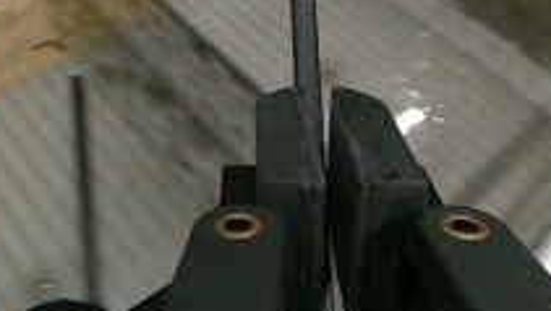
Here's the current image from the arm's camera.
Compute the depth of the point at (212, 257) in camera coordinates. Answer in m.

Depth: 0.065 meters.

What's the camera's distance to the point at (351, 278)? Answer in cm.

That's 8.2 centimeters.

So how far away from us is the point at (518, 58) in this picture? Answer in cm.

31.5 centimeters or so.

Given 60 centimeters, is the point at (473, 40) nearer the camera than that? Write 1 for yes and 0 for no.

1

